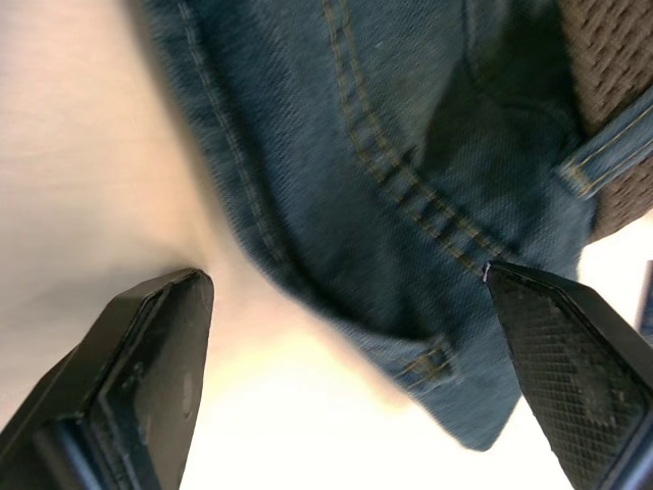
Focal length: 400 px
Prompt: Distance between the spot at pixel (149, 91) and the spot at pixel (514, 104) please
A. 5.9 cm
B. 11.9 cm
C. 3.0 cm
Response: B

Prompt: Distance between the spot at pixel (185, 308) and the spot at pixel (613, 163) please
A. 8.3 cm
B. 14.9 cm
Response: B

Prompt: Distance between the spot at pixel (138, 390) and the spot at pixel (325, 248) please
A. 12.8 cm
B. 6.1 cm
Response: B

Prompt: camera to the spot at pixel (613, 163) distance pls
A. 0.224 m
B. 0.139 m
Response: B

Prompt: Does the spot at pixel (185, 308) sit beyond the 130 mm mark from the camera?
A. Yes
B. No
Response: B

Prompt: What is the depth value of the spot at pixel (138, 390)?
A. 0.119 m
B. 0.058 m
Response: B

